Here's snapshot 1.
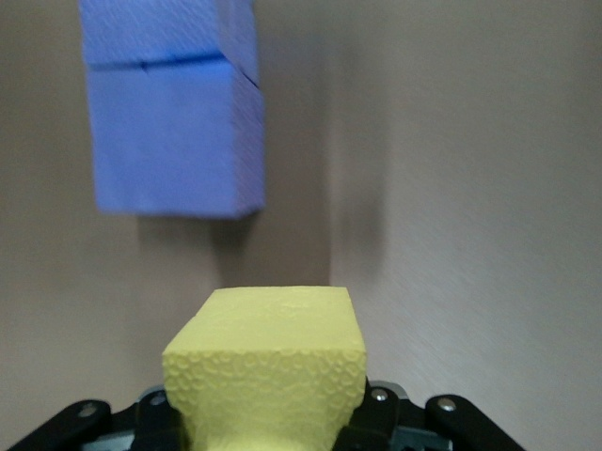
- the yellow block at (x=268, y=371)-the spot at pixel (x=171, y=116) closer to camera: the yellow block at (x=268, y=371)
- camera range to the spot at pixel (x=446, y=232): 193mm
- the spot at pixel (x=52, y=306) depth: 230mm
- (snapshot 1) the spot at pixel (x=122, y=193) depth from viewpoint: 151mm
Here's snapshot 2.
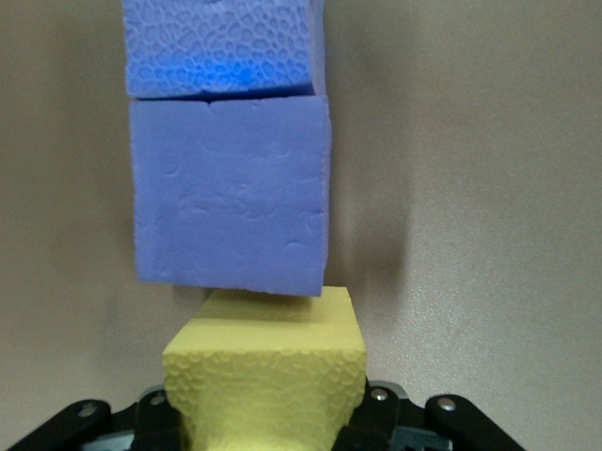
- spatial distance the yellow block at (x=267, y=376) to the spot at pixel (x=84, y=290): 135mm
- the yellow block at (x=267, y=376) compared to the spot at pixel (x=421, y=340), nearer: the yellow block at (x=267, y=376)
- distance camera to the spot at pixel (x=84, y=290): 189mm
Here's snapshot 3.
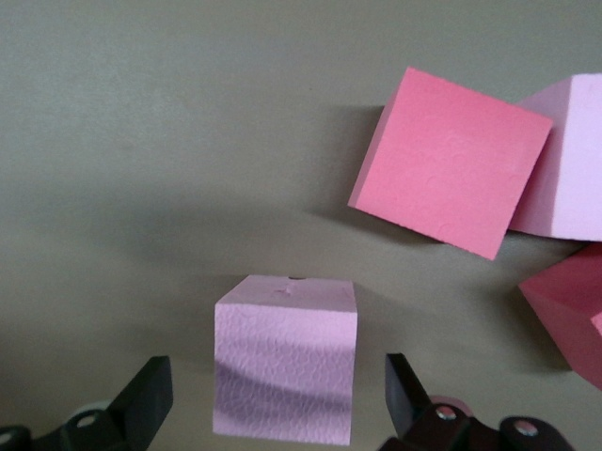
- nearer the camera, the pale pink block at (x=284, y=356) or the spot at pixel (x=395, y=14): the pale pink block at (x=284, y=356)
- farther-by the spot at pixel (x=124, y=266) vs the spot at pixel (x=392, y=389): 83mm
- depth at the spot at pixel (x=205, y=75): 206mm
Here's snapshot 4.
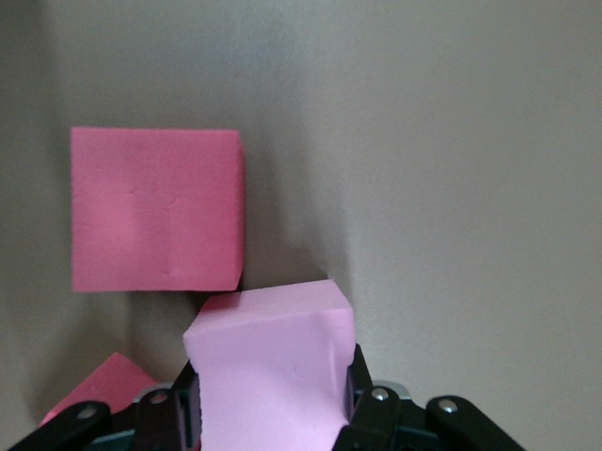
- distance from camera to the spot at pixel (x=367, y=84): 196mm
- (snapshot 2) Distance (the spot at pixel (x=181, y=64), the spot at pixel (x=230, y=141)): 26mm
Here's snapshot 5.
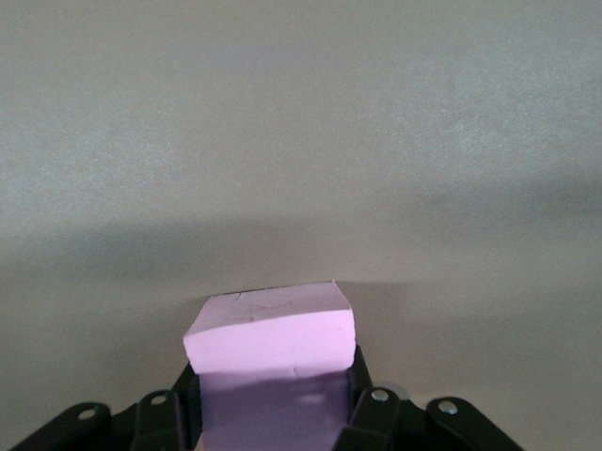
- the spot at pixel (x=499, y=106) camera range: 174mm
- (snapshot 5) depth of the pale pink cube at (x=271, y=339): 127mm
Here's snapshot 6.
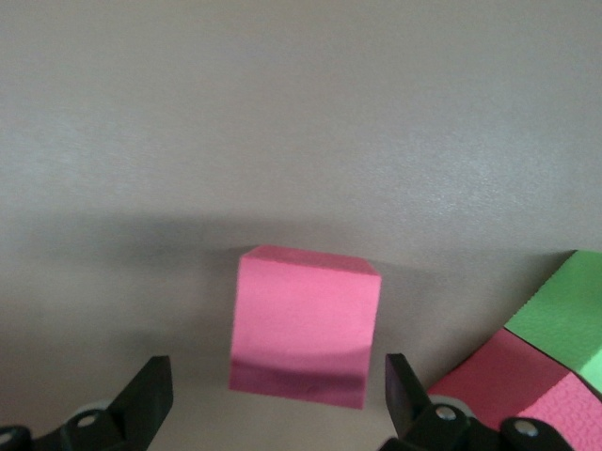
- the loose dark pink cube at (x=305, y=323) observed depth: 152mm
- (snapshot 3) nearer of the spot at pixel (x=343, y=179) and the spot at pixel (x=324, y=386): the spot at pixel (x=324, y=386)
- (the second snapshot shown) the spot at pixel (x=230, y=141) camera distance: 109mm
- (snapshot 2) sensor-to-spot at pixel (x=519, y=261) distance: 160mm
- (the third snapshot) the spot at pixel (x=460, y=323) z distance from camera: 205mm
